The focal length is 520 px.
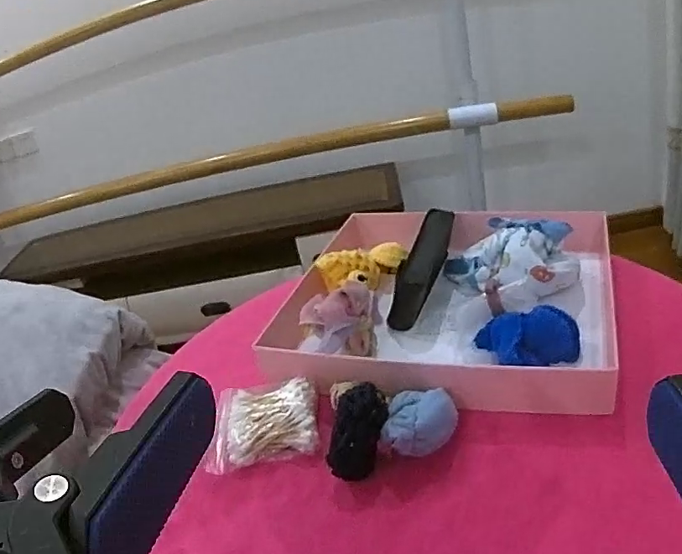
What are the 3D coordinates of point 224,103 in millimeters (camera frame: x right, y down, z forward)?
(-384, -539, 1562)

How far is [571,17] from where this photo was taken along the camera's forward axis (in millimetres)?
1363

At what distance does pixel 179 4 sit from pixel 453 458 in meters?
1.28

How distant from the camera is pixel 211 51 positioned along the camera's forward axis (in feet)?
4.83

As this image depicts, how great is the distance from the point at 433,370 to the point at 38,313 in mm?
661

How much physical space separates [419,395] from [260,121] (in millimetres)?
1399

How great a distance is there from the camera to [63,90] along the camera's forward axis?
153.3 cm

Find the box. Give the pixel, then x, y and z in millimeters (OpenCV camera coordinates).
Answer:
[518,387], at (121, 79, 341)

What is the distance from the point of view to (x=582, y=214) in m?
0.49

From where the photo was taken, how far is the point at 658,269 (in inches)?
60.59

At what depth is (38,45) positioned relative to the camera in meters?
1.22

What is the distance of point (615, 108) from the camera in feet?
4.98

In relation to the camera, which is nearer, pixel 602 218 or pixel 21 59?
pixel 602 218

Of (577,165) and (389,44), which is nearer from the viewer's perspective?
(389,44)

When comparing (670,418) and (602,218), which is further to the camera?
(602,218)

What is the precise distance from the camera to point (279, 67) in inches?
59.07

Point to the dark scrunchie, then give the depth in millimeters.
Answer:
[356, 433], 333 millimeters

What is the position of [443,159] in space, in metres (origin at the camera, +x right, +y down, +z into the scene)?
(0.330, -0.383, 1.643)

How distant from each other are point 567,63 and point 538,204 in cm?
51.6
